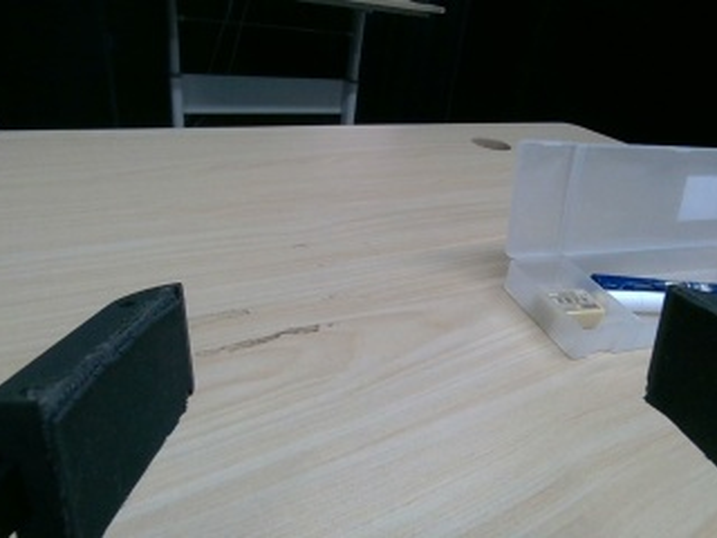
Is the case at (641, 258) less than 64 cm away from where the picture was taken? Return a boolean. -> True
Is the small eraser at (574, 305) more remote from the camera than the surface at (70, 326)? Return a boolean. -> True
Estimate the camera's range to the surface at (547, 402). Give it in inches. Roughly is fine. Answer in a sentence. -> From where the picture was taken, the surface at (547, 402) is about 9 in away.
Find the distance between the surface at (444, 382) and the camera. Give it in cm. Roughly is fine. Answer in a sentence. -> The surface at (444, 382) has a depth from the camera of 23 cm.
